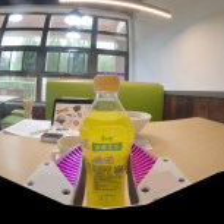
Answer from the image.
distance the ceiling strip light located at x=116, y=3 to the green bench located at x=139, y=92 - 1.0 meters
real distance the yellow-labelled bottle located at x=106, y=139 to the spot at pixel x=201, y=148 - 0.5 meters
Distance (the spot at pixel x=110, y=38, the spot at pixel x=160, y=48) - 1.7 meters
depth of the green bench located at x=139, y=92 - 1.4 meters
depth to the spot at pixel x=201, y=148 - 0.4 meters
